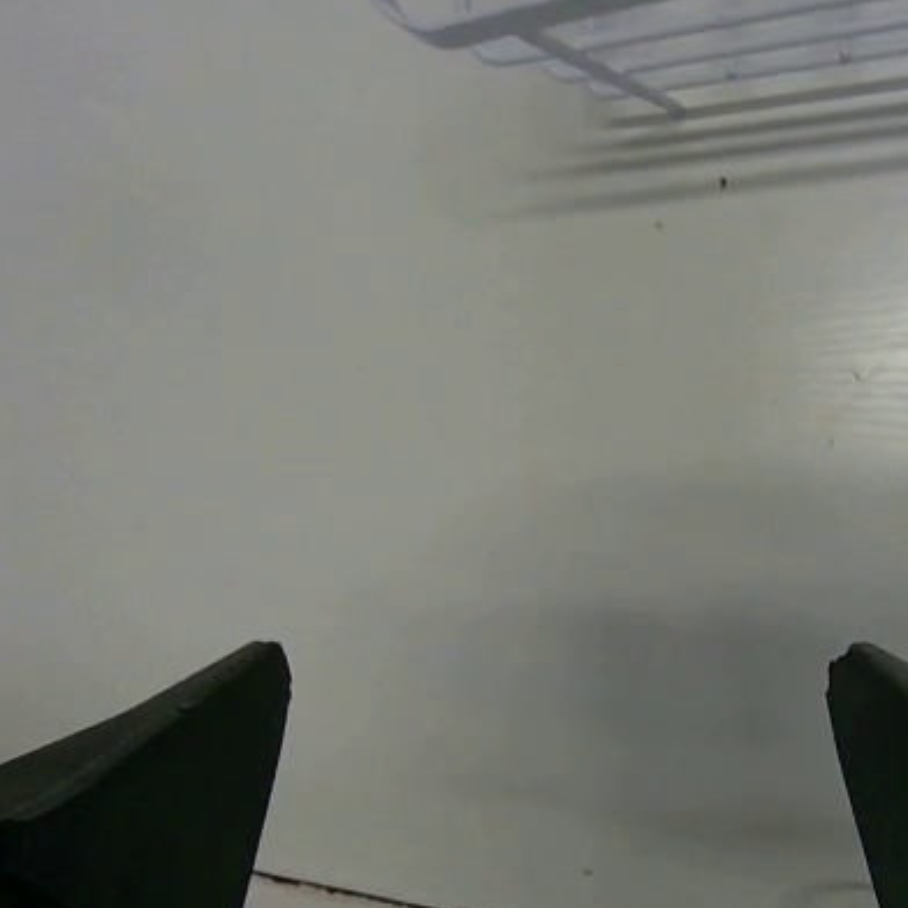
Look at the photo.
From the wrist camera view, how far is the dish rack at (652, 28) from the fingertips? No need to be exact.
I'd put it at 21 centimeters.
